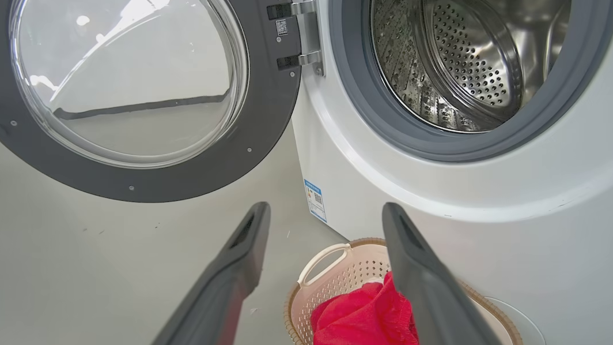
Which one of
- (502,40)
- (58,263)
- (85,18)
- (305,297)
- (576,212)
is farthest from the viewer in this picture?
(58,263)

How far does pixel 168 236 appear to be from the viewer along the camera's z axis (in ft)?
2.87

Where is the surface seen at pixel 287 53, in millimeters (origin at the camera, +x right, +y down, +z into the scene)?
(-33, -197, 486)

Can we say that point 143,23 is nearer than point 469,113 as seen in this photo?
Yes

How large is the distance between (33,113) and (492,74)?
866 mm

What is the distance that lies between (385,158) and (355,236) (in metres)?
0.24

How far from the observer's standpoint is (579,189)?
26.5 centimetres

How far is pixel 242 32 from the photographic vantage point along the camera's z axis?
0.45m

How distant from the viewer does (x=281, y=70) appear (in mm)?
495

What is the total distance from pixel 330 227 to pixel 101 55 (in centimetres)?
56.8

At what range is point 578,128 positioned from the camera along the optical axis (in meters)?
0.26

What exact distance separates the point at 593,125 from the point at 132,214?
1188 millimetres

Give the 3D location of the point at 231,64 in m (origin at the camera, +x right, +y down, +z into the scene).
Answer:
(-0.118, -0.169, 0.458)

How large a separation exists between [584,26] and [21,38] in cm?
61.0

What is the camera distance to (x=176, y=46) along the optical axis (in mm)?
420

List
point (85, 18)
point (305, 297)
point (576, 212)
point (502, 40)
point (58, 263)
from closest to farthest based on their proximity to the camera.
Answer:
point (576, 212) < point (85, 18) < point (305, 297) < point (502, 40) < point (58, 263)

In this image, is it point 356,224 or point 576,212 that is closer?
point 576,212

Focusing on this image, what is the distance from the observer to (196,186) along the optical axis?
0.54m

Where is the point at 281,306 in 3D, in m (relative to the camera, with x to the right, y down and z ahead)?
(-0.055, 0.288, 0.595)

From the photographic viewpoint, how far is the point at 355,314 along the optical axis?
397mm

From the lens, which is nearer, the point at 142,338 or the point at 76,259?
the point at 142,338

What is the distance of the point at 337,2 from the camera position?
43.7 cm

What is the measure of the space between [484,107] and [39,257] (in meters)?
1.36
